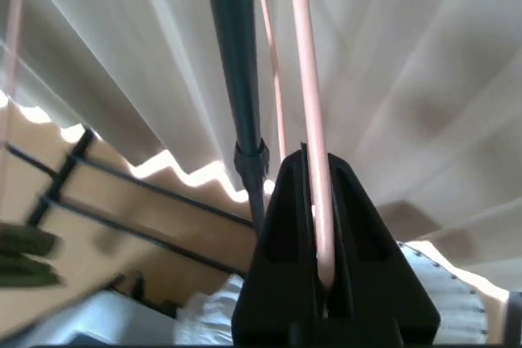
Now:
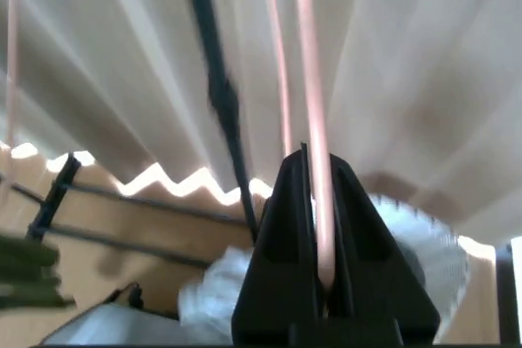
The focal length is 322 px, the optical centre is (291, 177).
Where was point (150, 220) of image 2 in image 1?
[157, 206]
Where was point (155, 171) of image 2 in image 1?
[166, 156]
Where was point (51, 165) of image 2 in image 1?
[65, 134]
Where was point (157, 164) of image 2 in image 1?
[167, 150]
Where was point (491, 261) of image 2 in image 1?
[502, 302]
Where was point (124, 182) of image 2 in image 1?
[135, 164]
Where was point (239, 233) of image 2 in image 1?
[246, 232]
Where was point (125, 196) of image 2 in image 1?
[136, 178]
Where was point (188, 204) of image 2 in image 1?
[200, 196]
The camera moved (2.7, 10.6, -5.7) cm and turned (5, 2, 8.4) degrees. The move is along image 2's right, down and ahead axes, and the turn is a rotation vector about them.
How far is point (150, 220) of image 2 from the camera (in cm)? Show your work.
Match in image 1: (157, 206)
Lens distortion: small
Corrected for the turn = (157, 206) rotated by (-5, -2, -8.4) degrees = (150, 256)
Parallax in y = 256 - 220 = 36 px
Pixels from centre = 256 - 177 = 79 px
Depth = (focal length · move down - pixels from centre · move ahead) / parallax = (322 · 10.6 - 79 · (-5.7)) / 36 = (3413.2 - (-450.3)) / 36 = 3863.5 / 36 = 107.3 cm
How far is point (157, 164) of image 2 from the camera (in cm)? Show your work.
Match in image 1: (167, 150)
Lens distortion: small
Corrected for the turn = (167, 150) rotated by (-5, -2, -8.4) degrees = (153, 197)
Parallax in y = 197 - 164 = 33 px
Pixels from centre = 197 - 177 = 20 px
Depth = (focal length · move down - pixels from centre · move ahead) / parallax = (322 · 10.6 - 20 · (-5.7)) / 33 = (3413.2 - (-114)) / 33 = 3527.2 / 33 = 106.9 cm
